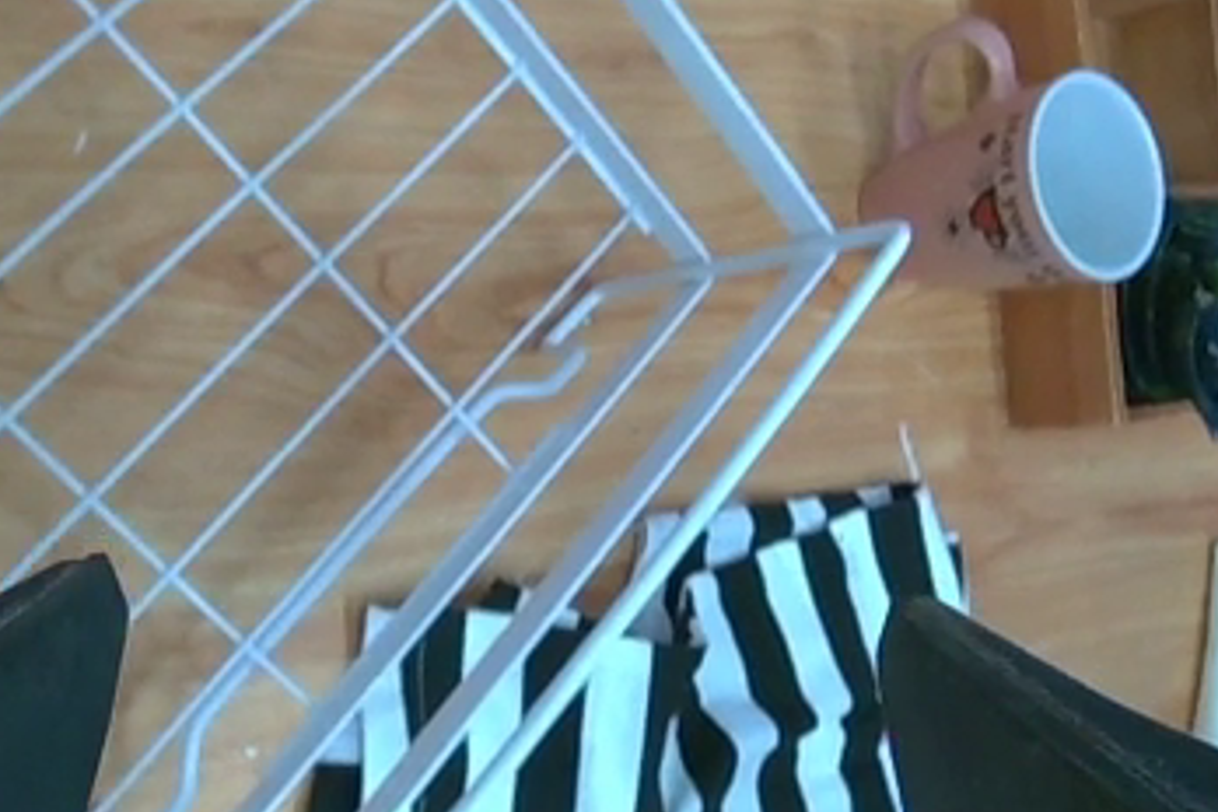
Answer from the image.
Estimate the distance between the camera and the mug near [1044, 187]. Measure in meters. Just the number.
0.456
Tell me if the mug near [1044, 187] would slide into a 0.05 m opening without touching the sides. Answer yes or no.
no
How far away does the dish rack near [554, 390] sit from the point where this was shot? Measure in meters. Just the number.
0.403
